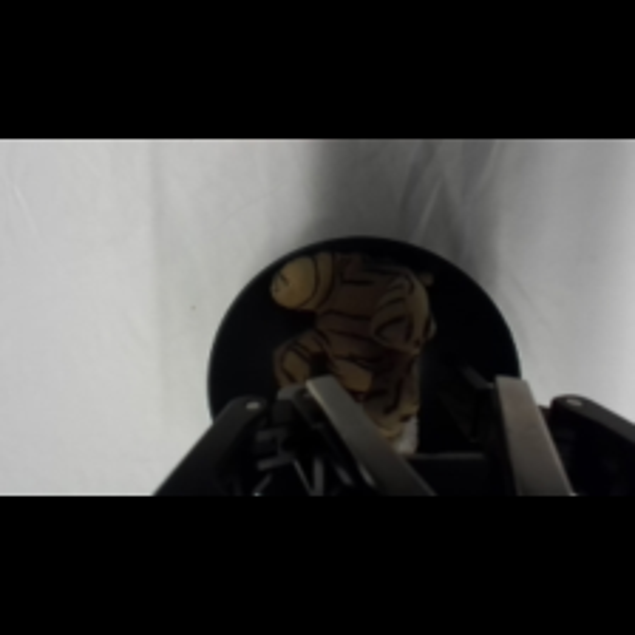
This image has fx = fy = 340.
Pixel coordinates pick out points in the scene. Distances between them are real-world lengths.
The direct distance between the spot at (593,279) and the spot at (250,324) works out to 22.9 centimeters.
The direct distance between the spot at (77,463) and the spot at (188,446) works out to 9.4 centimeters.
The direct distance between the spot at (185,333) and the spot at (395,154) works out to 19.4 centimeters.
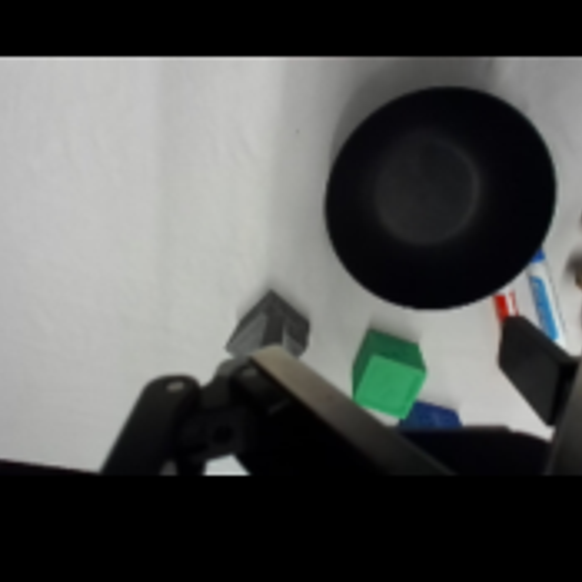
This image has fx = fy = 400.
The direct distance between the spot at (304,224) and the spot at (390,108) works out to 13.4 centimeters.
The direct distance between the spot at (257,171) and the spot at (394,104) works out to 13.9 centimeters.
The direct distance between the spot at (14,324) and the spot at (18,121) works out to 22.1 centimeters.
